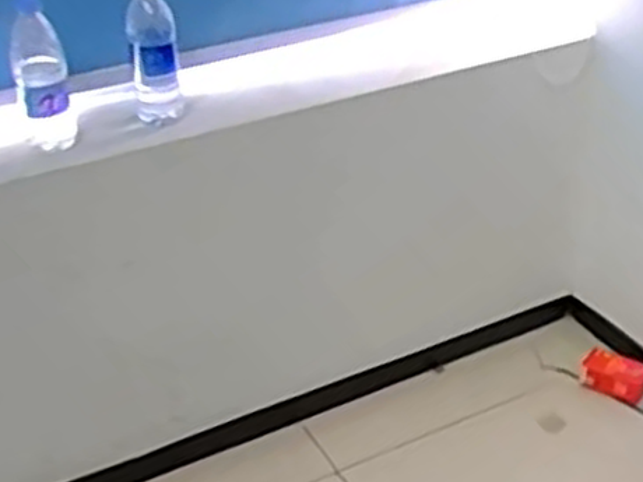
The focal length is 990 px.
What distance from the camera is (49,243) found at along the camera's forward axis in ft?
4.29

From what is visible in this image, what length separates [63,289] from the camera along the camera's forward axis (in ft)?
4.46

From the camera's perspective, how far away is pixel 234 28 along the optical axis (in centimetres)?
141.5

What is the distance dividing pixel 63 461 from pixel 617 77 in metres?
1.06

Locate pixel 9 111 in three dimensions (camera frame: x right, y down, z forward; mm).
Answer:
(-388, -162, 1240)

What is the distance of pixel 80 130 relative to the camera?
1.30 meters

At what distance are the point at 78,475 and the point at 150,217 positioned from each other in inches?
15.85

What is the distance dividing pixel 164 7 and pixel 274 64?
11.49 inches

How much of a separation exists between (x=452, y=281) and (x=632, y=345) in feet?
1.09

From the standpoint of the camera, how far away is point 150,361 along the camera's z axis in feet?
4.89

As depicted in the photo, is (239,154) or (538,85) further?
(538,85)

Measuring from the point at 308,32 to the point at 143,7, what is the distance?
319 mm

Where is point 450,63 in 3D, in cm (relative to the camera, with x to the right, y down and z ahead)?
(19.9, -27.3, 151.2)

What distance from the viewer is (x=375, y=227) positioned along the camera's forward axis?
1.61 meters

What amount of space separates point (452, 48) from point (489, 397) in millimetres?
583

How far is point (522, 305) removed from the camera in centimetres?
177.2

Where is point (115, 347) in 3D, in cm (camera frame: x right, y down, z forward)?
(-30.1, 15.5, 145.1)

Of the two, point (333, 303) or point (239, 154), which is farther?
point (333, 303)

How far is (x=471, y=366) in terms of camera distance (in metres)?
1.73

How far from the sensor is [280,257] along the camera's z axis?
1559 millimetres

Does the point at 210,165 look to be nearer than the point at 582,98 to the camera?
Yes
